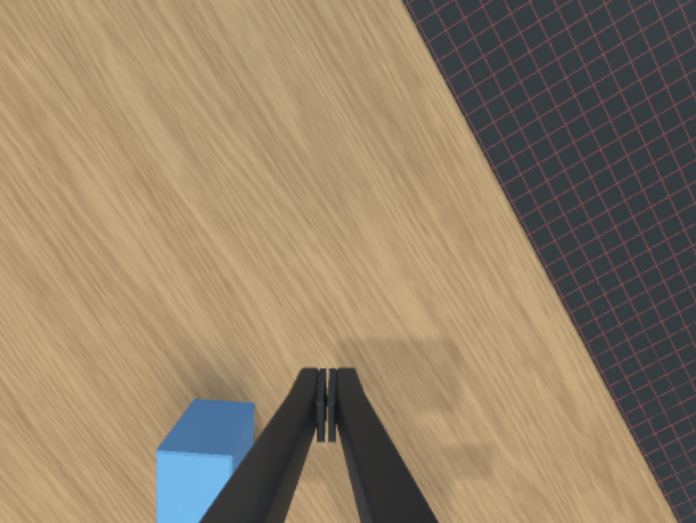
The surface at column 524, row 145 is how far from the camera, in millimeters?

1023

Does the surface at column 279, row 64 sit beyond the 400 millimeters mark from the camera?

no

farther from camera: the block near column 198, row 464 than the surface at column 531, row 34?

no

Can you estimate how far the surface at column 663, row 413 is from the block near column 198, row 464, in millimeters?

1396

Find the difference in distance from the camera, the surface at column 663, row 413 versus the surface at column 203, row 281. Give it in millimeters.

920

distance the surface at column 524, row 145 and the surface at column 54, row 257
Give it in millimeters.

1054

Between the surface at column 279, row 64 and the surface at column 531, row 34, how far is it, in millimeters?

1023

